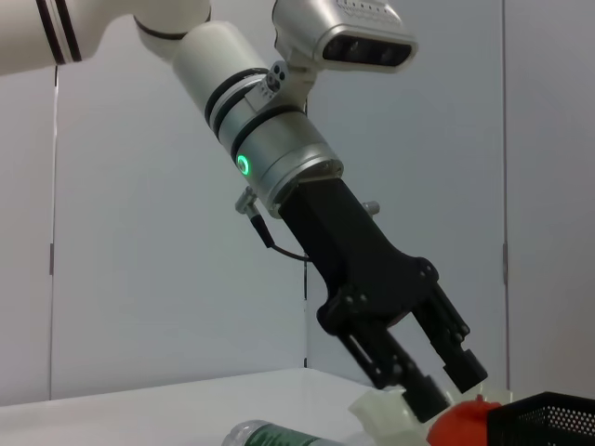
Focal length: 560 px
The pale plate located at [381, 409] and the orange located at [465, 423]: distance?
roughly 11.5 centimeters
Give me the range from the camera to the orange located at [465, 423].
roughly 46.1 centimeters
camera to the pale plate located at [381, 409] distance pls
roughly 56.1 centimeters
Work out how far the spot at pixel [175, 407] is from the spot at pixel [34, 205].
roughly 33.8 centimeters
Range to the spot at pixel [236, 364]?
roughly 91.5 centimeters
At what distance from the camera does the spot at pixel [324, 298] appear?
roughly 93.9 centimeters
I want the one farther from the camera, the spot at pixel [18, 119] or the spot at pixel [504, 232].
the spot at pixel [18, 119]
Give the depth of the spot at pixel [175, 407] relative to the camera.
roughly 72.1 centimeters
